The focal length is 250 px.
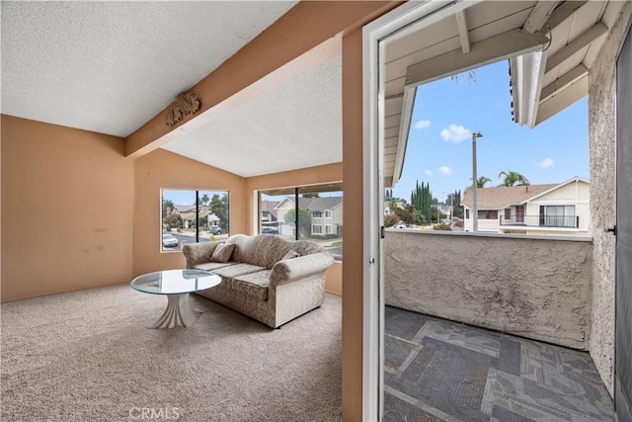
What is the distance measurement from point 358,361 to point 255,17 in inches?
84.5

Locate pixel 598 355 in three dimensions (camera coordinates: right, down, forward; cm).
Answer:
(199, 101, 179)

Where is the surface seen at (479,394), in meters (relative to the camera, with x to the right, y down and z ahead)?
(1.03, 1.16, 1.60)

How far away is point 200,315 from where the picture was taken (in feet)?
9.42

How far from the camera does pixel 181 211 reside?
482 centimetres

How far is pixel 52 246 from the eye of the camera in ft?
11.6

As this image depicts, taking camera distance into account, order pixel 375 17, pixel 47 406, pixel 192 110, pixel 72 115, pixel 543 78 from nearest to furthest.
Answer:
pixel 375 17 → pixel 47 406 → pixel 543 78 → pixel 192 110 → pixel 72 115

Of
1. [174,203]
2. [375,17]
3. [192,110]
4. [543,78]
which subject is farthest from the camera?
[174,203]

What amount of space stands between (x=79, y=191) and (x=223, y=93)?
10.5 feet

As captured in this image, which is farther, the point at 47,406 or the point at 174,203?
the point at 174,203

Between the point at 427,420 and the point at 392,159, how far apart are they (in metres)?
1.97

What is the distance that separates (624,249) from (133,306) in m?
4.32

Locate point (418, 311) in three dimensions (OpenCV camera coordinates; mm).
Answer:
(1130, 1113, 2814)

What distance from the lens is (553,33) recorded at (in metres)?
1.68

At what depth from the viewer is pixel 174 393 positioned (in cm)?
165

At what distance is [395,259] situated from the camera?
2.98 m

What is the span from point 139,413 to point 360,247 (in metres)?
1.63

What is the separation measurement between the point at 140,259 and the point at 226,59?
12.4ft

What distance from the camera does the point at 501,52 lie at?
176 centimetres

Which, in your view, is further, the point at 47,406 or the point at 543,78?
the point at 543,78

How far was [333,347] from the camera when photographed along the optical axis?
2.22m

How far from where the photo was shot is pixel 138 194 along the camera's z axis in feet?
14.2
